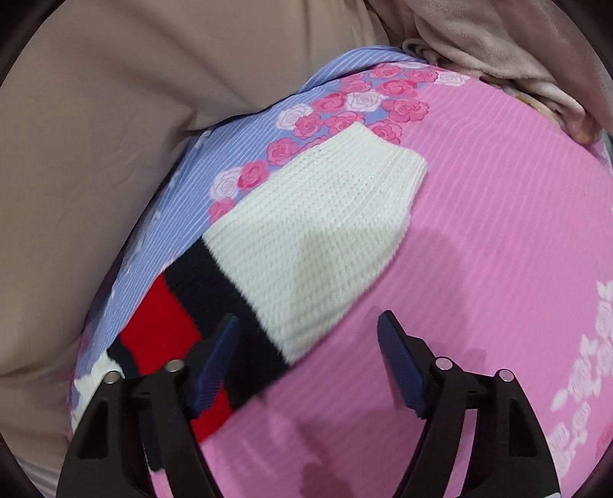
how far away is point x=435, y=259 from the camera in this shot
Along the camera's viewing axis, point x=435, y=259 is 10.9 cm out.

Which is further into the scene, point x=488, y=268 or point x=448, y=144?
Depth comparison of point x=488, y=268 and point x=448, y=144: the farther is point x=448, y=144.

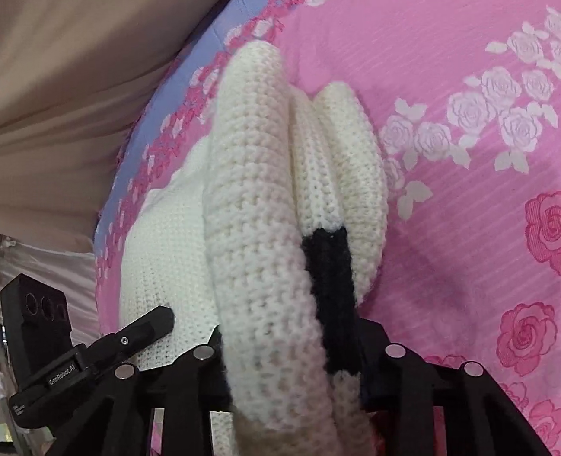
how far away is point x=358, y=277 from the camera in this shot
Along the camera's viewing axis, point x=358, y=277 is 11.1 cm out.

